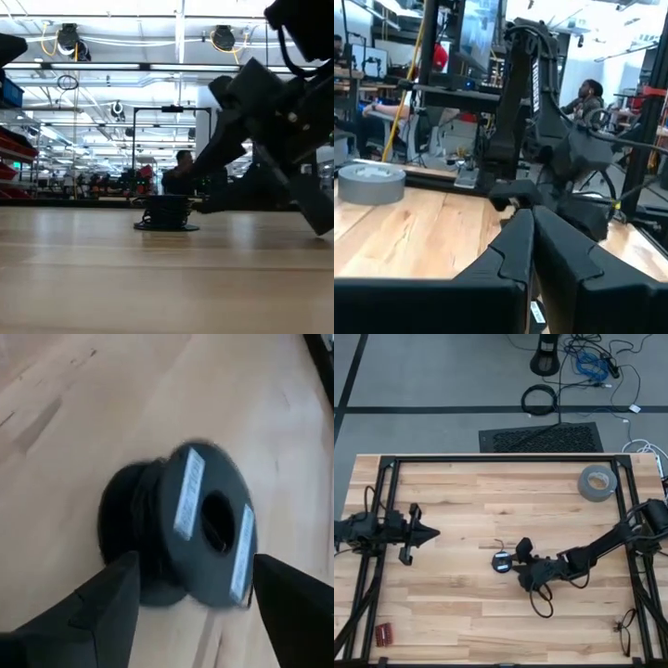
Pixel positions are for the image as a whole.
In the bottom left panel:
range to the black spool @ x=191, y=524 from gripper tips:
1.4 cm.
